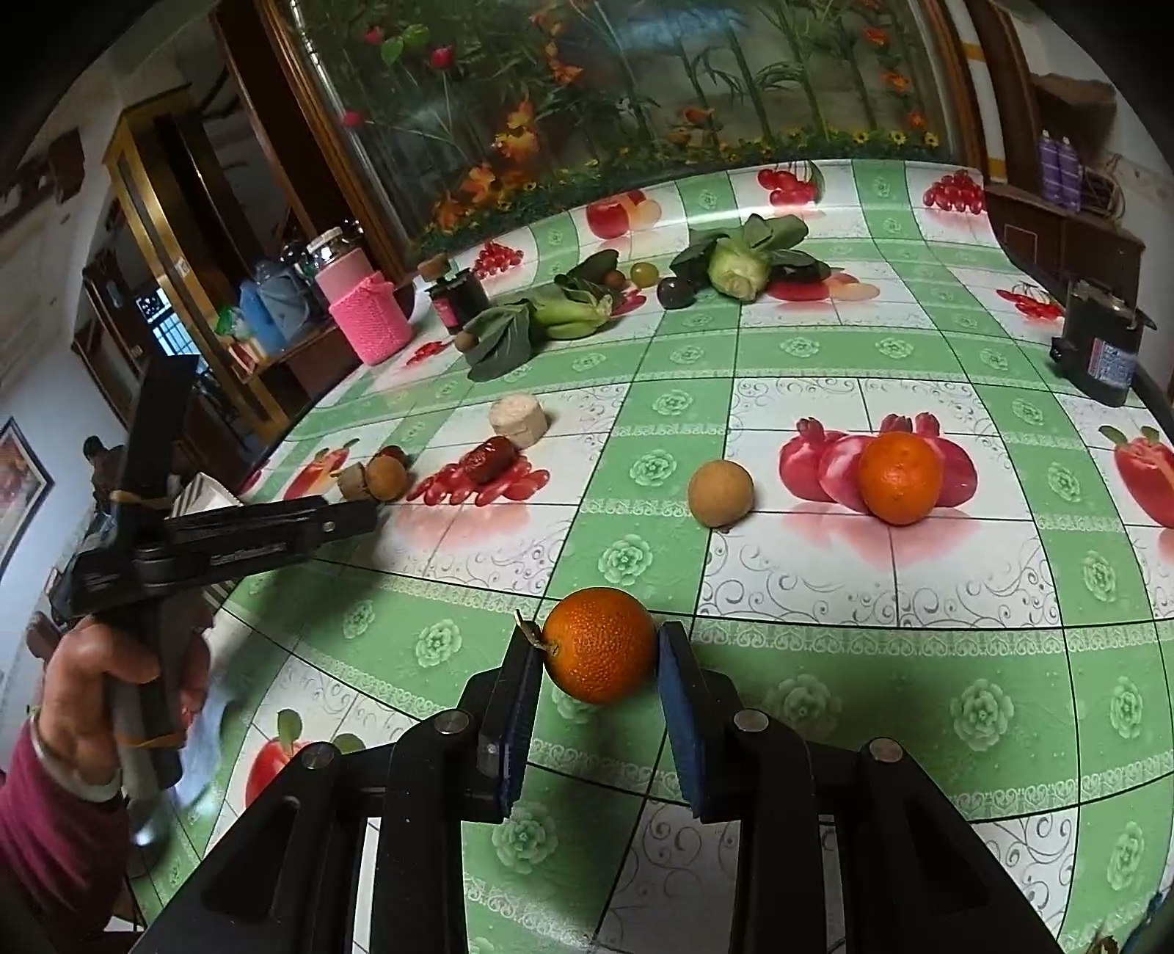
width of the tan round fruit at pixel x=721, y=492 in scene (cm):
2.5
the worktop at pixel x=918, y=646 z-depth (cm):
10.8
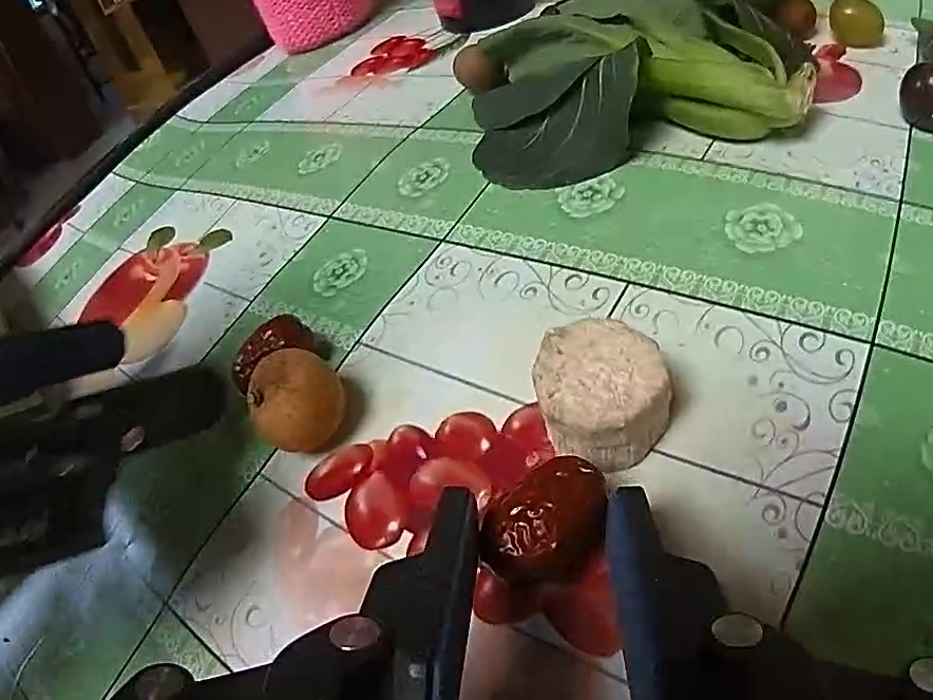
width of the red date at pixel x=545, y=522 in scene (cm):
3.0
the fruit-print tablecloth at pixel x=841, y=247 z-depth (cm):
16.9
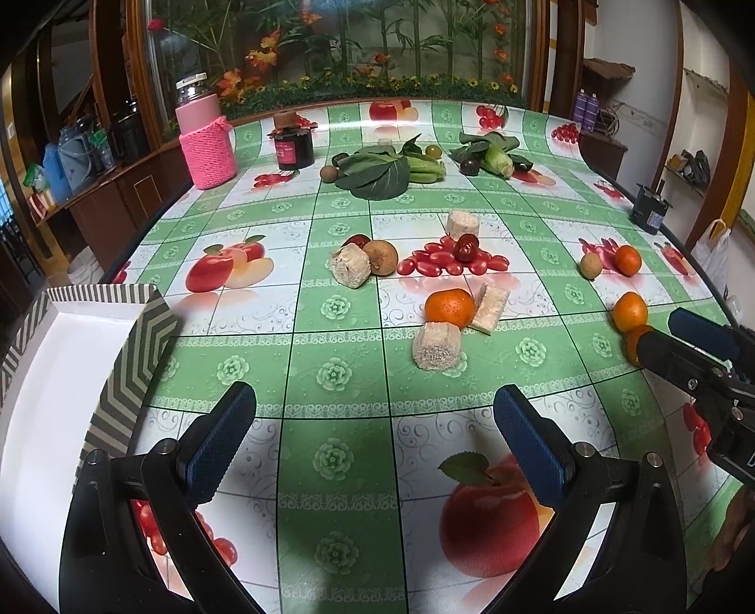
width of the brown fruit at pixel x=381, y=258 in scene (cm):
2.2
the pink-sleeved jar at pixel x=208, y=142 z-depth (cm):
32.1
